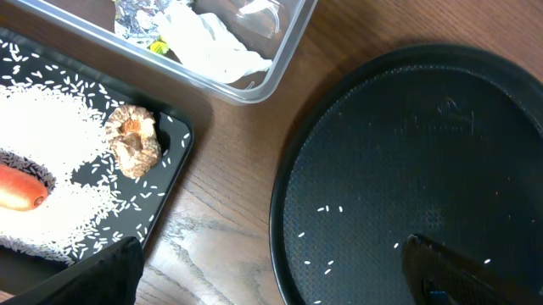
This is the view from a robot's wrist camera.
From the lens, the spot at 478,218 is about 30.1cm away.
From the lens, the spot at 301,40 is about 28.1cm away.
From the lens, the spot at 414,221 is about 29.1cm away.
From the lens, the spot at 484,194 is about 30.2cm away.
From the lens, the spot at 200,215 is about 26.7cm away.
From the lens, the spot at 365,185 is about 28.4cm away.
